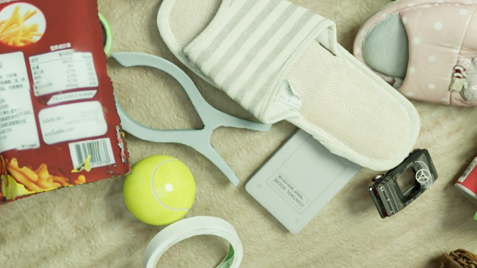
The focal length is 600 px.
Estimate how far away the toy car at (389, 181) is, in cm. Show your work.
Edges: (374, 202), (433, 163)
Actual size ≈ 7.2 cm
Size in pixels = √((433 − 374)² + (202 − 163)²) = 71 px
Distance = focal length × actual size / size in pixels = 600 × 7.2 / 71 = 60.8 cm
